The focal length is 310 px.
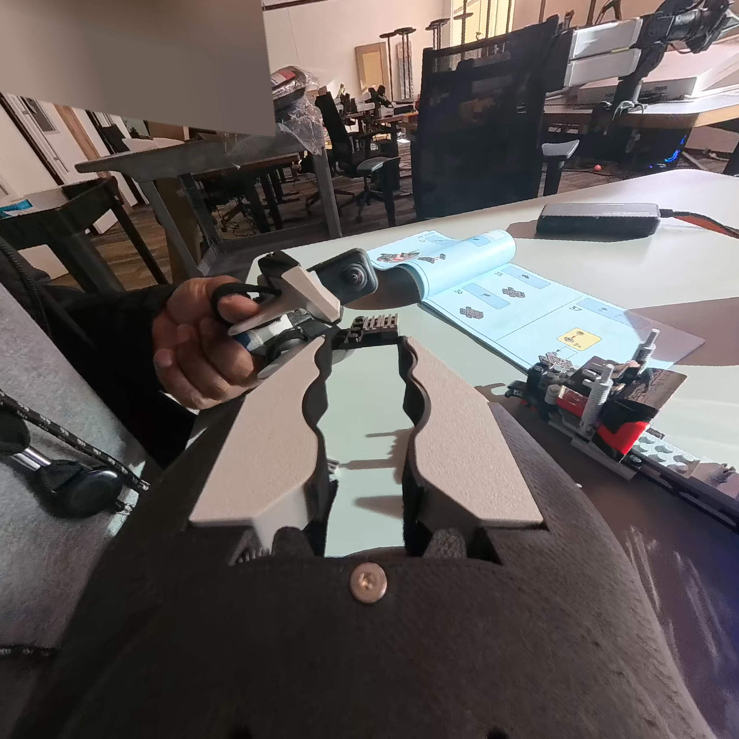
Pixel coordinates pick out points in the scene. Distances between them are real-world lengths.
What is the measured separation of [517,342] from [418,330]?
9.0 centimetres

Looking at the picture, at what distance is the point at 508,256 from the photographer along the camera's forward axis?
0.36 m

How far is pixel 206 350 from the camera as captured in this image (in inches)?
8.29

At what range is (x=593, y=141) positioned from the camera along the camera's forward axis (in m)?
1.03

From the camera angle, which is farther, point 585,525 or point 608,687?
point 585,525

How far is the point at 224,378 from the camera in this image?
0.22 meters

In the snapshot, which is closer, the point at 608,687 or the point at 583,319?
the point at 608,687

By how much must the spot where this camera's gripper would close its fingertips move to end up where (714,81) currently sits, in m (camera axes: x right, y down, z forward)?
(1.073, -0.881, 0.810)

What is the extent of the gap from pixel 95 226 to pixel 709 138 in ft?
24.13

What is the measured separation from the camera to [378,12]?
4995 mm

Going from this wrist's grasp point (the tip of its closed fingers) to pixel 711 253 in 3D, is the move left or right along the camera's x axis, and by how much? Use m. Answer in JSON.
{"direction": "right", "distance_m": 0.365}

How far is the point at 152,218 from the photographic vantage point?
4506 mm

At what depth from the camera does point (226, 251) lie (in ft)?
7.29

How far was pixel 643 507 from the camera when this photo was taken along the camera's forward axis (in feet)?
0.53

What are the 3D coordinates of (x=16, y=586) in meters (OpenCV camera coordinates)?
(-0.174, 0.107, 0.153)

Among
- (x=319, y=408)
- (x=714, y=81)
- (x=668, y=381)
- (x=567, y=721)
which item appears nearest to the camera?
(x=567, y=721)

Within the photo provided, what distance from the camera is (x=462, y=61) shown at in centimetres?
108.3

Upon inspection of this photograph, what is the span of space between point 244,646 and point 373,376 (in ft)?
0.75

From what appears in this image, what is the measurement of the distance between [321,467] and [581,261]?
16.06 inches

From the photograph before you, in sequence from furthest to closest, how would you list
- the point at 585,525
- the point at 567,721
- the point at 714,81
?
the point at 714,81 > the point at 585,525 > the point at 567,721

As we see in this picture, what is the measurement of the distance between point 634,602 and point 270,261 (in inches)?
8.87

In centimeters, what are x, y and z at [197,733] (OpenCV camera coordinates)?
(-2.0, 4.3, 3.7)

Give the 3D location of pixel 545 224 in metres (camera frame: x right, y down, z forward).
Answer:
(0.239, -0.196, 0.420)

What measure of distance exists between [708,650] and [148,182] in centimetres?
206.0

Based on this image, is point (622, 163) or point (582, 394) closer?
point (582, 394)

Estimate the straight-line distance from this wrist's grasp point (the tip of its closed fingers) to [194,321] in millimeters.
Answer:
147

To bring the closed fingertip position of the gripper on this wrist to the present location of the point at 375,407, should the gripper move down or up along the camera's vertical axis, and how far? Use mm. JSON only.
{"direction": "down", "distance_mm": 44}
